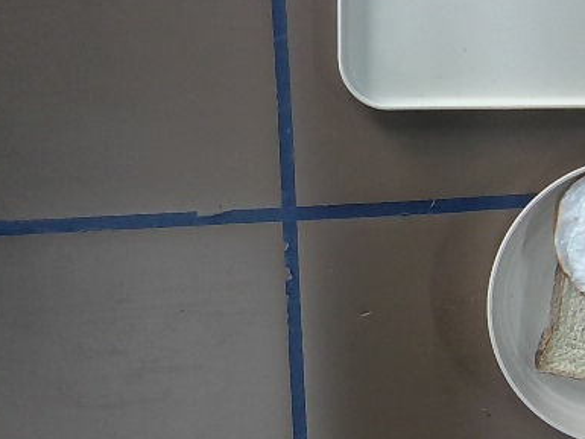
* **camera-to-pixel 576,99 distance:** 48.0 cm
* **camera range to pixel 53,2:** 49.2 cm
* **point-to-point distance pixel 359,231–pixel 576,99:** 17.6 cm
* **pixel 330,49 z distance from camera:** 48.7 cm
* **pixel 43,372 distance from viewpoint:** 50.8 cm
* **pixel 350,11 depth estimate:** 48.3 cm
